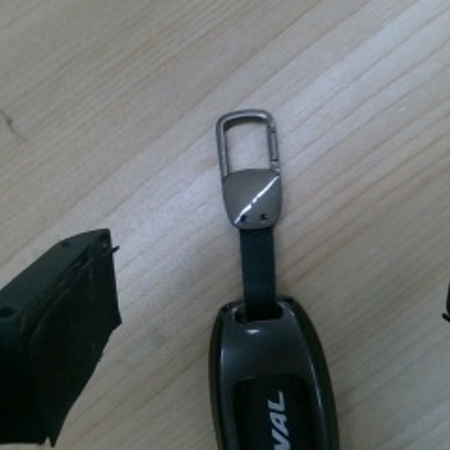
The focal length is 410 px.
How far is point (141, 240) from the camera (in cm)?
15.3
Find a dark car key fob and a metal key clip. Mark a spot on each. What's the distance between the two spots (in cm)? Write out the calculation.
Dark car key fob: at (274, 411), depth ≈ 12.8 cm
Metal key clip: at (252, 184), depth ≈ 14.2 cm
Difference in the image plane ≈ 7.3 cm
Depth difference = 14.2 - 12.8 = 1.4 cm
Total distance = √(difference in the image plane² + depth difference²) = √(7.3² + 1.4²) = 7.4 cm
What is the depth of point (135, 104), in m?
0.153
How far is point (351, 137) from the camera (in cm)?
14.7
